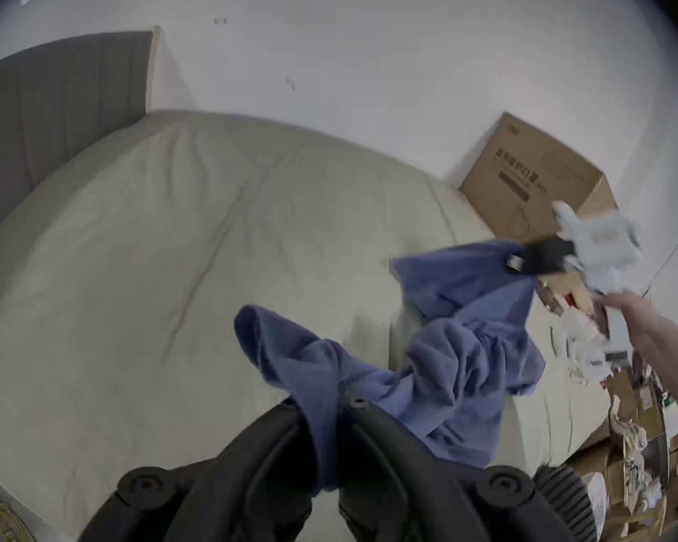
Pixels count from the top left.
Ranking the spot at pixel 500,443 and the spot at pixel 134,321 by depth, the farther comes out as the spot at pixel 500,443.
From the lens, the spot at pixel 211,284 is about 26.8 cm away.
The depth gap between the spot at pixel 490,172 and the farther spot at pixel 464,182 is 17.6 cm.
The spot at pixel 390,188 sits 70.0 cm from the camera.
